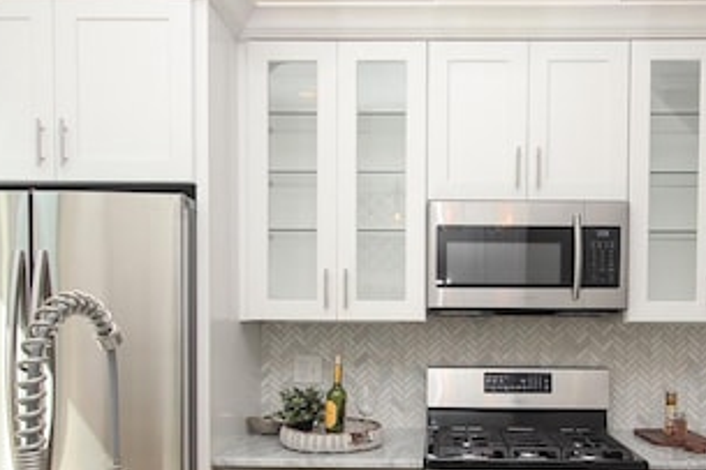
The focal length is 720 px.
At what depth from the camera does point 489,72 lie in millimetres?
2766

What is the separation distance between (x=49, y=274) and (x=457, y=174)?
4.71ft

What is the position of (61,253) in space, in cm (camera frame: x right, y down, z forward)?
(-86, 7, 222)

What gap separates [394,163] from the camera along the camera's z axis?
9.15ft

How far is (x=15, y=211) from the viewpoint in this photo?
2236 mm

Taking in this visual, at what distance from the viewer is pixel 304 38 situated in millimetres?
2828

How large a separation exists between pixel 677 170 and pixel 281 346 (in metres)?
1.73

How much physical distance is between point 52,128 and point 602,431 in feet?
7.58

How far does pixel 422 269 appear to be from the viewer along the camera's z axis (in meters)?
2.71

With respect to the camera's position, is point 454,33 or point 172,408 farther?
point 454,33

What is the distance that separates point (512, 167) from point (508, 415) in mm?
1003

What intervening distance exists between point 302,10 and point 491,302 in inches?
50.0

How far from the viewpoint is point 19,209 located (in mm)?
2236

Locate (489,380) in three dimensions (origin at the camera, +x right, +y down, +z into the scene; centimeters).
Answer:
(57, 60, 289)

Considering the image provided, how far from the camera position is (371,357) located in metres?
3.02

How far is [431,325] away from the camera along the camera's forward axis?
9.88ft

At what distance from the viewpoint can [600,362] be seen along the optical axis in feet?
9.59

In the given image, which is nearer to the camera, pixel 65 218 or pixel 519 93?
pixel 65 218

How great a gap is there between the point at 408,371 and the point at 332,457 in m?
0.67

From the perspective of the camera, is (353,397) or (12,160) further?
(353,397)

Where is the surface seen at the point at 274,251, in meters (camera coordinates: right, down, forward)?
(-0.29, 0.07, 2.79)
